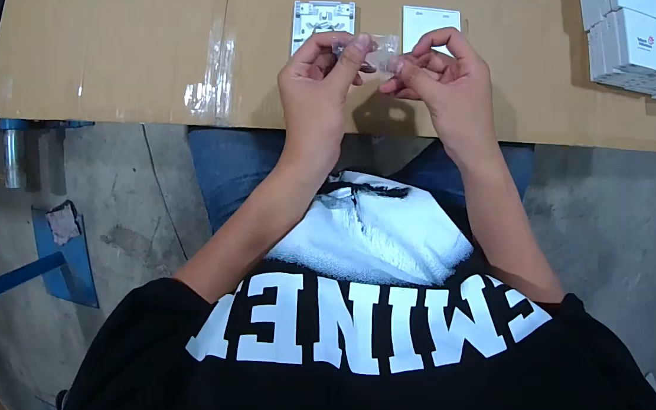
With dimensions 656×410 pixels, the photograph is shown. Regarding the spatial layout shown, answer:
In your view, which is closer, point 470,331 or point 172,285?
point 470,331

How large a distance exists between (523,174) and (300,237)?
414mm

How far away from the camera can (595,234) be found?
1.171 metres

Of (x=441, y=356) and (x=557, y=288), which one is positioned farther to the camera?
(x=557, y=288)

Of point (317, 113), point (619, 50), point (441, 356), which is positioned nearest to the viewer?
point (441, 356)

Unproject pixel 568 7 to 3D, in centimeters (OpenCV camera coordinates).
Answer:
(40.3, -31.1, 43.5)

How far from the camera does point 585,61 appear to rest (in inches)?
17.68

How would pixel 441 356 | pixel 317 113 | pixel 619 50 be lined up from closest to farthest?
pixel 441 356, pixel 317 113, pixel 619 50

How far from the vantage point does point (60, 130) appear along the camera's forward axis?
1.199m

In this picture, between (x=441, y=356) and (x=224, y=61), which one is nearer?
(x=441, y=356)

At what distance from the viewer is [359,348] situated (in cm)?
27.9

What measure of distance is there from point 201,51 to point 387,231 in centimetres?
37.5

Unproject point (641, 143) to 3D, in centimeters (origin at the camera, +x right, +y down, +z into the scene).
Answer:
(57.4, -8.3, 47.3)

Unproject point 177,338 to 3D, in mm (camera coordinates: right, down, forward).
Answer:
(-130, 121, 282)

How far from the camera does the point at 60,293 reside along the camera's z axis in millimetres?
1358

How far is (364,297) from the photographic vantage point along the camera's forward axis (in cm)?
31.0

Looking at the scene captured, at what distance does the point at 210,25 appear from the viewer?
47.2cm

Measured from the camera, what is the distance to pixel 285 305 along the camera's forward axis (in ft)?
0.929

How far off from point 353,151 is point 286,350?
99.7cm

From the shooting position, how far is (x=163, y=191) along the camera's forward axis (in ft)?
4.133

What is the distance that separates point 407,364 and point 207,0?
53.7 centimetres

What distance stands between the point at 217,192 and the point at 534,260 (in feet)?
1.376

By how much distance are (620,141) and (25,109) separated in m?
1.125
